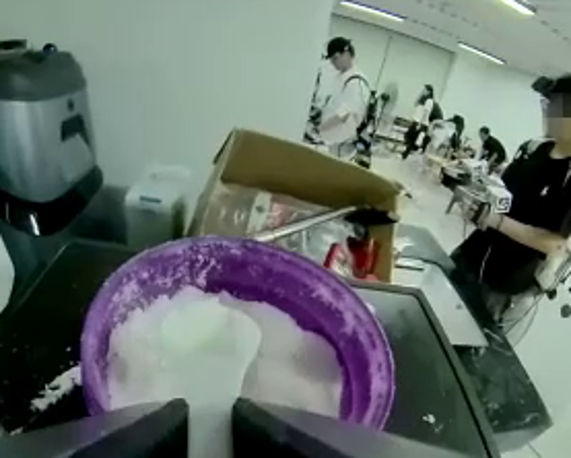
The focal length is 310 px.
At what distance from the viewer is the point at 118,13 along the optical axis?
93.9 cm

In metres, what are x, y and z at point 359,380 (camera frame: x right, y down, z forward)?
(0.047, 0.090, 0.179)

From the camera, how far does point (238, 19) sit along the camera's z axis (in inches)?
42.37

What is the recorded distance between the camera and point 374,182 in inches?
37.87

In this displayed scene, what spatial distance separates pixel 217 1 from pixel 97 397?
1309mm

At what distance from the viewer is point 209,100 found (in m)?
1.229

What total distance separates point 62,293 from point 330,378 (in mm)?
329

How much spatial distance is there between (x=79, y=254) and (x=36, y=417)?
0.248m

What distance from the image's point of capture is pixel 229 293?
0.231 metres

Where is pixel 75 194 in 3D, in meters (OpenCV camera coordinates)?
(-0.691, -0.125, 0.882)

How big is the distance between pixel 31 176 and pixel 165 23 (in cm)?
76.7

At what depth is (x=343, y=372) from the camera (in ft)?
0.646

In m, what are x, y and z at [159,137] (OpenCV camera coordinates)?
(-0.534, -0.411, 1.259)

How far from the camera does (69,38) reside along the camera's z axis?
0.930 m

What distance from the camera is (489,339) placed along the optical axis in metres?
0.925

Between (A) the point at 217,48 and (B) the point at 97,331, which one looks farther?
(A) the point at 217,48

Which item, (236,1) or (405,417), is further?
(236,1)

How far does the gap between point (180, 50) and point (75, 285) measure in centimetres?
108.9

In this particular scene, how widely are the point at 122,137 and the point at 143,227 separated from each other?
560 mm

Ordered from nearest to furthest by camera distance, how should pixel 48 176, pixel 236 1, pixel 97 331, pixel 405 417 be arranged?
pixel 97 331, pixel 405 417, pixel 48 176, pixel 236 1

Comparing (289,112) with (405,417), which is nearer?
(405,417)

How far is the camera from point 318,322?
22.0 cm

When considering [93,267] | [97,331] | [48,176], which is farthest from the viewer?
[48,176]
